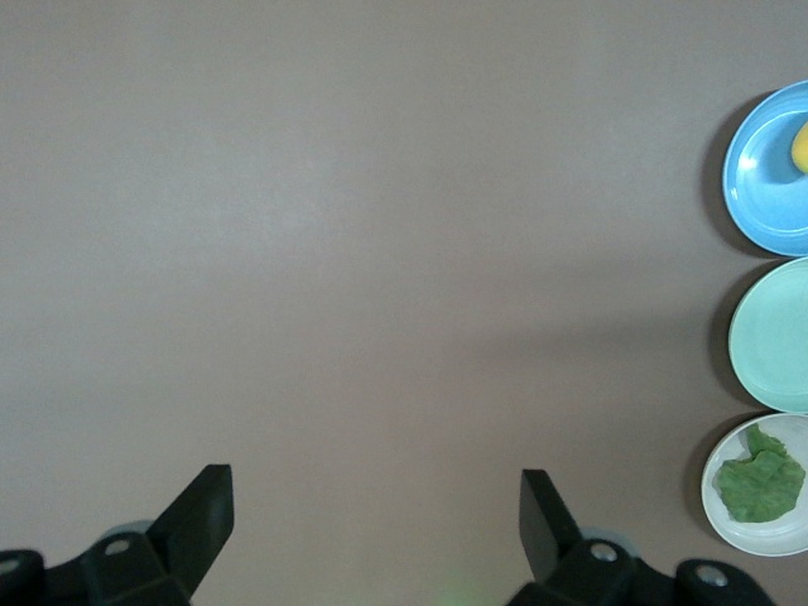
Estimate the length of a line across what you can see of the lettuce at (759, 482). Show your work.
Physical span ≈ 11.5 cm
Edge pixels: (733, 519), (784, 449)
Span in the image = √((784 - 733)² + (519 - 449)²) = 87 px
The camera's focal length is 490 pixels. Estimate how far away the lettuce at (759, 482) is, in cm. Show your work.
Depth = focal length · physical span / span in the image = 490 · 11.5 / 87 = 64.8 cm
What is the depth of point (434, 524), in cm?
66.5
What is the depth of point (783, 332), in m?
0.606
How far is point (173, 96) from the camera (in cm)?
57.9
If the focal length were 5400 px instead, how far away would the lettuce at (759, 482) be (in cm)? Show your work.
Depth = focal length · physical span / span in the image = 5400 · 11.5 / 87 = 713.8 cm
